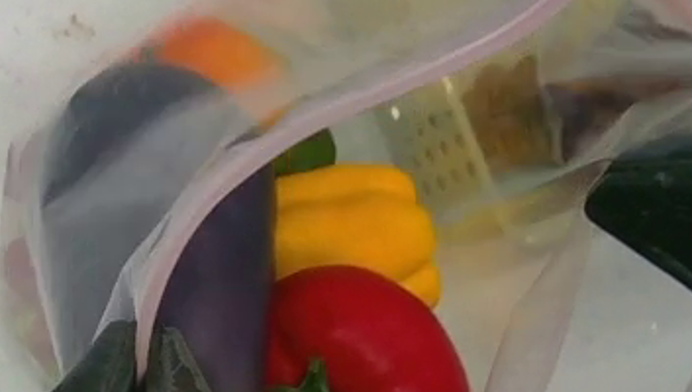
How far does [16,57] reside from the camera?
1.352ft

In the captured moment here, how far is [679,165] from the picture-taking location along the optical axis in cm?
19.0

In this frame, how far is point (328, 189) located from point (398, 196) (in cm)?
2.6

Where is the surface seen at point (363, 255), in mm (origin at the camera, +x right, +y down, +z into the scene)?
(5, 21, 310)

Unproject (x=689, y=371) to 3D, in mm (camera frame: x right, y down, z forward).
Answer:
(195, 103, 533)

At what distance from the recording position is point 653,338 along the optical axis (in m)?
0.528

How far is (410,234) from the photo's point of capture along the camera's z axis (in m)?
0.316

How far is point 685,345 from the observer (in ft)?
1.759

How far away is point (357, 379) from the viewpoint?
9.89 inches

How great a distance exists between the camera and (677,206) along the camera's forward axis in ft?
0.611

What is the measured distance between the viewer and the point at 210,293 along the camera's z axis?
0.702ft

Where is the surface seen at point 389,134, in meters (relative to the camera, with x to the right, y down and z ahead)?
(0.020, -0.032, 0.466)

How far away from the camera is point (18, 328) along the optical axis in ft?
1.263
